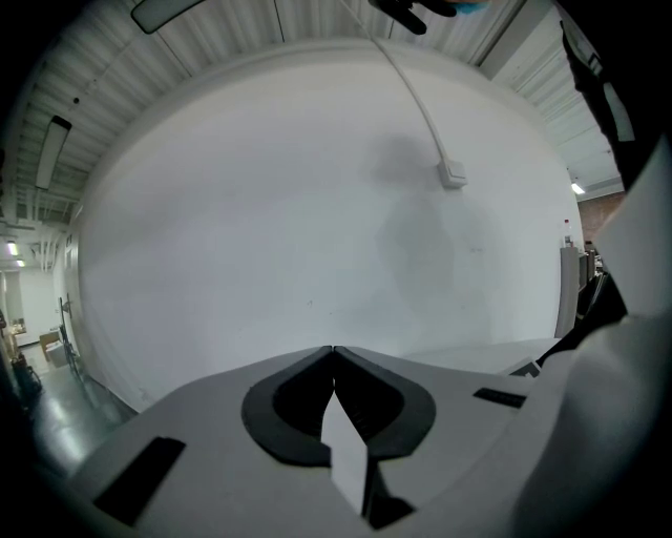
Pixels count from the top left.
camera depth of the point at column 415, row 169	42.5 centimetres.
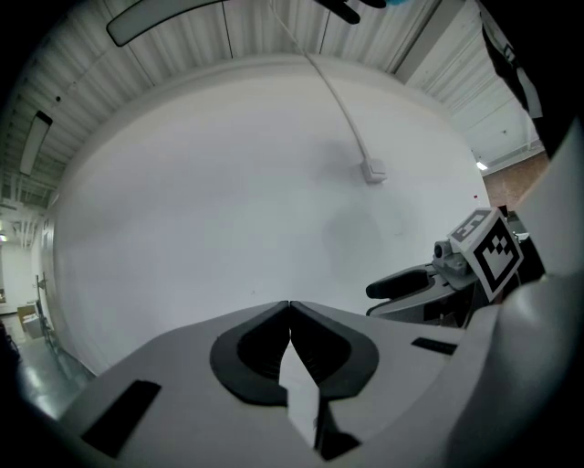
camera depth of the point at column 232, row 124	45.4 centimetres.
